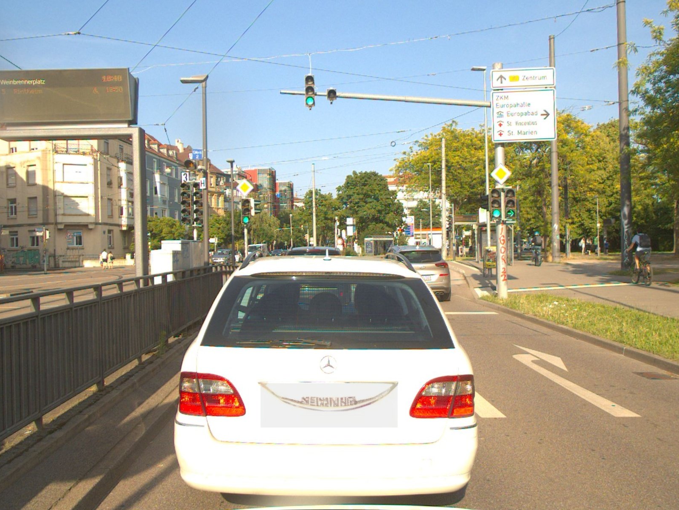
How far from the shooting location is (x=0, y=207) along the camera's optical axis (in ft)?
249

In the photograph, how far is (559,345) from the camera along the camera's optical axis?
1138 centimetres

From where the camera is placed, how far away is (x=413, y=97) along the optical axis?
1923cm

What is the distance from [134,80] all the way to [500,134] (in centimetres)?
1268

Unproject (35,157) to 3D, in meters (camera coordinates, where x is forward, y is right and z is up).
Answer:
(73.37, -32.77, 9.97)

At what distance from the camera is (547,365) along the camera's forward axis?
9331 mm

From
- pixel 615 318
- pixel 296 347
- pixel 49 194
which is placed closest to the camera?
pixel 296 347

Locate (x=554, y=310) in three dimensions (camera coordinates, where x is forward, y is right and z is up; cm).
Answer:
(1544, 482, -118)

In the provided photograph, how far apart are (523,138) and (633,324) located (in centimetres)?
776

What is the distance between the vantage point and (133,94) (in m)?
8.46

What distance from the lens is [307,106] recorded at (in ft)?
62.0

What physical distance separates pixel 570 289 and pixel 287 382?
20.1 metres

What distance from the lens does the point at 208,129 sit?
13758 mm

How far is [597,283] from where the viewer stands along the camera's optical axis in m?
24.1

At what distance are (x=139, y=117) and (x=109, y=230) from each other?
73691 mm

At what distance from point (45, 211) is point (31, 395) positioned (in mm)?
74362

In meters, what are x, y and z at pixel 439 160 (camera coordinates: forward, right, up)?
(66.99, 9.76, 8.84)

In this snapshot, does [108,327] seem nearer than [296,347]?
No

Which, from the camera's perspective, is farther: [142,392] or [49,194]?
[49,194]

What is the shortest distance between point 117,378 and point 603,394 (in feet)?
16.9

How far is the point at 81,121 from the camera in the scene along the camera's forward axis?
8.33 meters

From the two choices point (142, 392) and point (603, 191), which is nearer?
point (142, 392)

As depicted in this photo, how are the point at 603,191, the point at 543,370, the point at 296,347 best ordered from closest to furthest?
the point at 296,347, the point at 543,370, the point at 603,191
